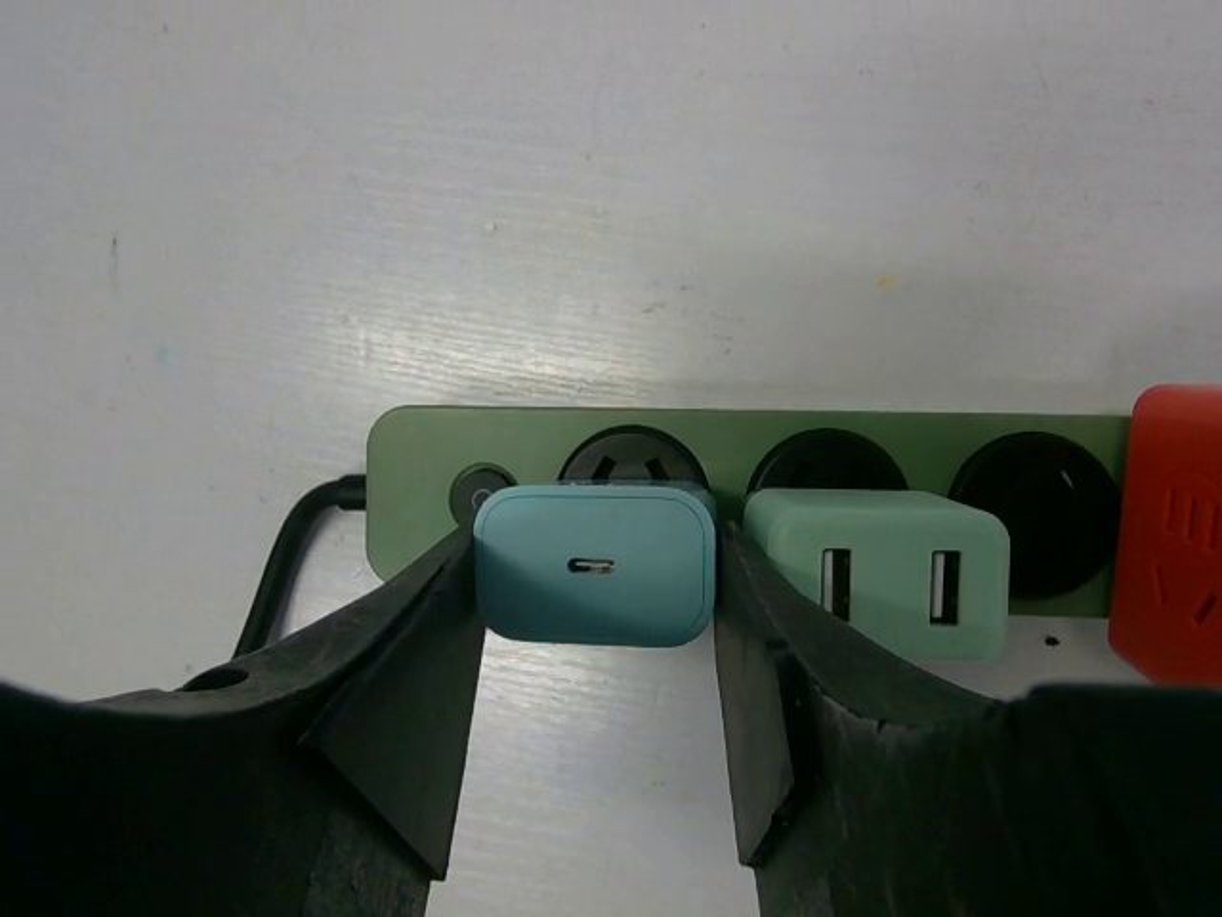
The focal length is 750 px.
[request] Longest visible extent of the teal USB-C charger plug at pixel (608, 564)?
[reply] 4.2 centimetres
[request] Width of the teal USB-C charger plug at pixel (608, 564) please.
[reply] 2.8 centimetres
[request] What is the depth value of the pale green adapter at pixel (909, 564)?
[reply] 12.7 centimetres
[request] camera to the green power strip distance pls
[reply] 16.8 centimetres
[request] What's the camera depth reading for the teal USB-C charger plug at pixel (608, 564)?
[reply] 13.2 centimetres
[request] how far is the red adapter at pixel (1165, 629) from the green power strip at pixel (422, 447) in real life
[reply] 15.2 centimetres
